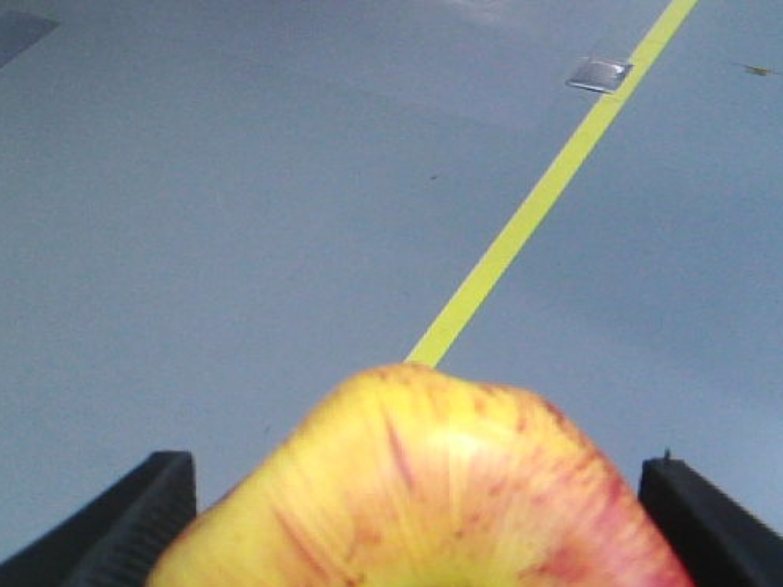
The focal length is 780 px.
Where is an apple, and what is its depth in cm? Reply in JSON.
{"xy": [435, 556], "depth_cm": 9.0}
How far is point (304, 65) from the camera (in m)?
2.036
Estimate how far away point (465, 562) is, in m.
0.091
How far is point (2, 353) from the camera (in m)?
1.529
